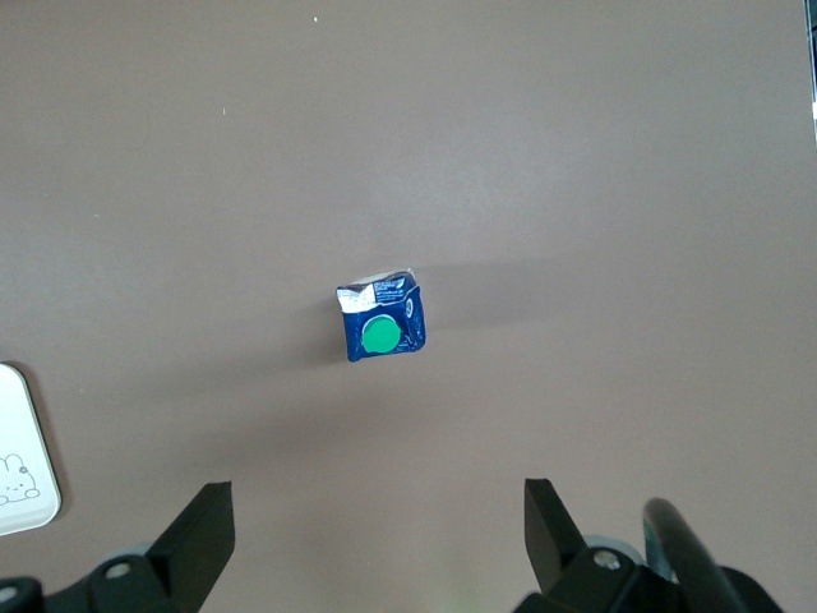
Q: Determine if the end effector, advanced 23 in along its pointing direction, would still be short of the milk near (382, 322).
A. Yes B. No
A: B
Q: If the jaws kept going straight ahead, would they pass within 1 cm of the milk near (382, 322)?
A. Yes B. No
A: B
